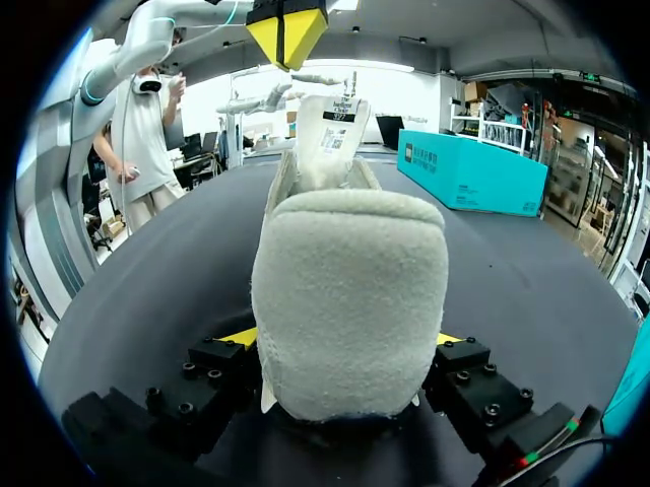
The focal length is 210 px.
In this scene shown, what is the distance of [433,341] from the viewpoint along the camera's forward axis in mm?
64

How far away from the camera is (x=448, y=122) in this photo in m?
3.705

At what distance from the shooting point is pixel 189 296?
6.66 inches

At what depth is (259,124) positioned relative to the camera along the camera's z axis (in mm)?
3496

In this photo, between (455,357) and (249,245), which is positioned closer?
(455,357)

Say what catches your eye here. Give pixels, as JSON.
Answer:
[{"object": "tongue", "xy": [336, 131]}]

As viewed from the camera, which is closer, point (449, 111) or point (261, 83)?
point (261, 83)

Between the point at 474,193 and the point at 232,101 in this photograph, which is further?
the point at 232,101

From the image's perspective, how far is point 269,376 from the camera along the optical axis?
6.4cm

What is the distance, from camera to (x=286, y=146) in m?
1.511

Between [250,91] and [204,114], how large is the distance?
2739 millimetres

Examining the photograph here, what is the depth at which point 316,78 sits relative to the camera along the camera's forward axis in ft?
3.859

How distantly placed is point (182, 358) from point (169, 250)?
20.1cm

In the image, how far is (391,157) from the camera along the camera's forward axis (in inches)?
42.46

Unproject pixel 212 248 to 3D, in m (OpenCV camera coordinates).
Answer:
(-0.169, -0.003, 0.245)

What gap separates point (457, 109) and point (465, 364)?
5338 mm

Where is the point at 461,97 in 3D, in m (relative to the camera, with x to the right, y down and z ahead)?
(2.741, -3.461, 3.348)

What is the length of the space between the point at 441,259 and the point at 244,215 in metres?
0.341
